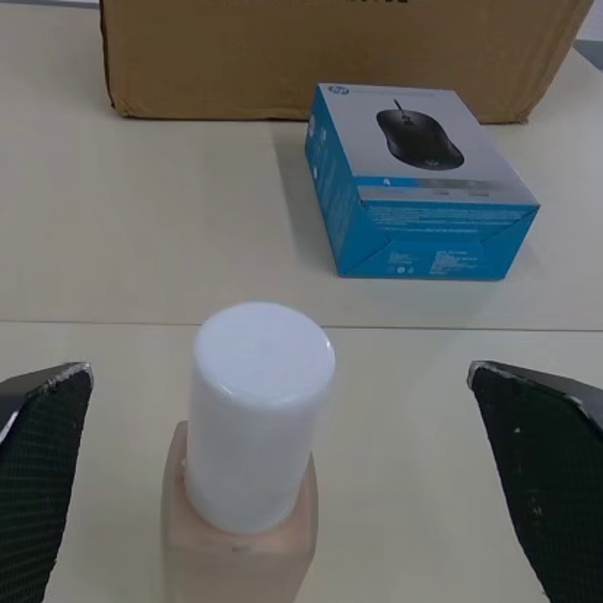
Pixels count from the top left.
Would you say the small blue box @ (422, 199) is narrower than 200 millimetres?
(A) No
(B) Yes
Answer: (B) Yes
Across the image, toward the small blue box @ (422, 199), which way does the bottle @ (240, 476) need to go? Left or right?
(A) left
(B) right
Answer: (B) right
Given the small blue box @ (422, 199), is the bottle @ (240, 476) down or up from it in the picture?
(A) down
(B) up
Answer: (A) down
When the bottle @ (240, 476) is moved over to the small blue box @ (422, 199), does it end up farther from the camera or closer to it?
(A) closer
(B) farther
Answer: (B) farther
